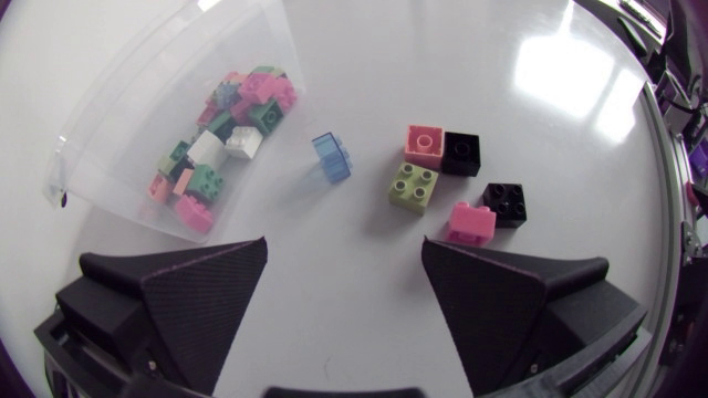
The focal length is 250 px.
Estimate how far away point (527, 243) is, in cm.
16.0
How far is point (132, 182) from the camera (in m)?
0.135
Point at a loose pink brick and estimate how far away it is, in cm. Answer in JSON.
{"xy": [471, 221], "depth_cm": 15.3}
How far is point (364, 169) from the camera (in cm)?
22.9
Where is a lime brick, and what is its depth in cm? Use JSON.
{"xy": [413, 185], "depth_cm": 19.0}
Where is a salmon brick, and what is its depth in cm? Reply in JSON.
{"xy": [424, 144], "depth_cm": 21.1}
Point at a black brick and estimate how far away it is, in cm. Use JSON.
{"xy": [461, 154], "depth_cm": 19.0}
